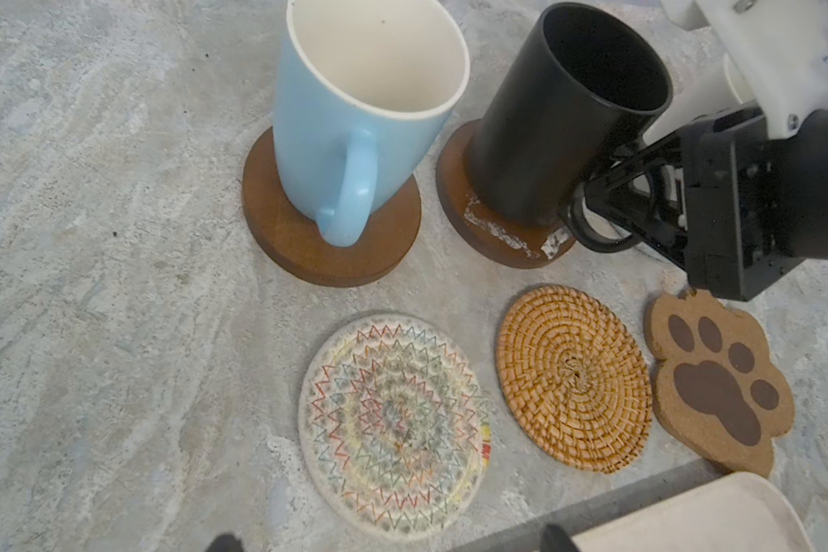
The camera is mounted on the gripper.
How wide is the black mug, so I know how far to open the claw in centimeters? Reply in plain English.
My estimate is 7.1 centimetres.
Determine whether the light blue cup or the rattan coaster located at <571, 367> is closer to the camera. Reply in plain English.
The light blue cup is closer.
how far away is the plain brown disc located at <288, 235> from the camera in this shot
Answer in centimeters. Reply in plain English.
The camera is 28.7 centimetres from the plain brown disc located at <288, 235>.
